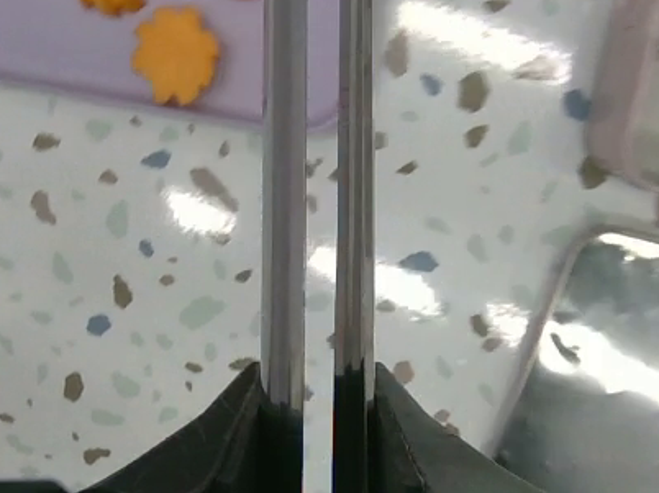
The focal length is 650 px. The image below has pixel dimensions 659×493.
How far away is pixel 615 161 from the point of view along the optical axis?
0.283m

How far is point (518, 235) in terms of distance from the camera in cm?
33.3

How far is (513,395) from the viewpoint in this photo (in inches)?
13.88

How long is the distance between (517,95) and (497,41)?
0.088 ft

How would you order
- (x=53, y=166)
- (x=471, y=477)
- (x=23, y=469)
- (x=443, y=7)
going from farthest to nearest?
(x=23, y=469) → (x=53, y=166) → (x=443, y=7) → (x=471, y=477)

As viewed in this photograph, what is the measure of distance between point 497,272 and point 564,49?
4.40 inches

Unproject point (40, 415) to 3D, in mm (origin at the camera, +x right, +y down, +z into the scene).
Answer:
(-179, 104, 387)

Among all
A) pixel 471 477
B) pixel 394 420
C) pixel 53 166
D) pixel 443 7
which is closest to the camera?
pixel 471 477

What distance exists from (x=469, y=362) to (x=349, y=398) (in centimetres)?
24.9

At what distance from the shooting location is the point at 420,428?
99 millimetres

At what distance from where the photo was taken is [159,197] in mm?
347

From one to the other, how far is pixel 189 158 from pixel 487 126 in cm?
15.2

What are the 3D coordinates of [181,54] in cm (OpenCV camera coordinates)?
(-7.1, -9.1, 31.4)

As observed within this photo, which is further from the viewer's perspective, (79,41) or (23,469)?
(23,469)

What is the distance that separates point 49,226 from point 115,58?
0.328ft

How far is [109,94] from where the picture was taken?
0.334 metres

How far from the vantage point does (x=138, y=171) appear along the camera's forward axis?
345mm

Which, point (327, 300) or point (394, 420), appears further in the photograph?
point (327, 300)

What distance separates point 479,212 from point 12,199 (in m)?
0.253

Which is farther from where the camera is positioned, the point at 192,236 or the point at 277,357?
the point at 192,236

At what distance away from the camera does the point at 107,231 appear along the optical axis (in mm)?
355

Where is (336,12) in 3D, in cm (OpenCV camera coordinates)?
(0.3, -11.0, 31.3)

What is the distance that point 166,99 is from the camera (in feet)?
1.046
